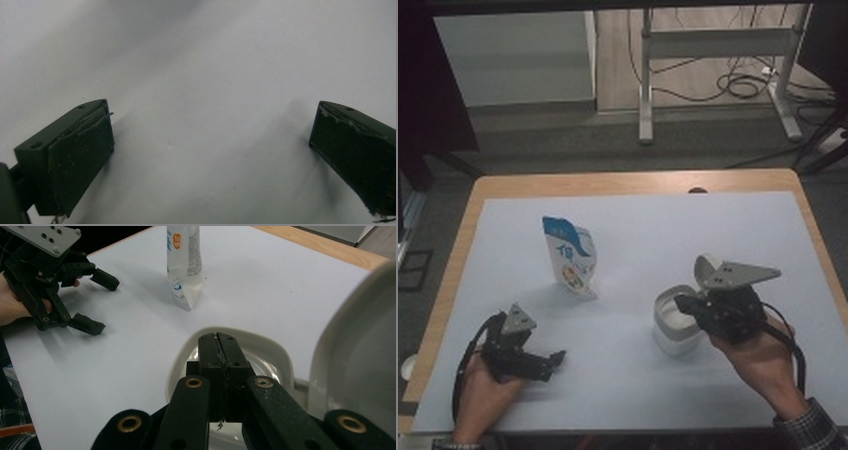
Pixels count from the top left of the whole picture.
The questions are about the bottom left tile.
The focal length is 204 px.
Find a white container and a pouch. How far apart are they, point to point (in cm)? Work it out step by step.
White container: at (261, 361), depth ~ 24.9 cm
Pouch: at (183, 263), depth ~ 24.8 cm
Gap in the image plane ~ 15.3 cm
Depth gap = 24.9 - 24.8 = 0.1 cm
Straight-line distance = sqrt(gap in the image plane**2 + depth gap**2) = sqrt(15.3**2 + 0.1**2) = 15.3 cm
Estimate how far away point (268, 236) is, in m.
0.421
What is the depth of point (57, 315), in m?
0.252
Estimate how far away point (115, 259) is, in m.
0.408
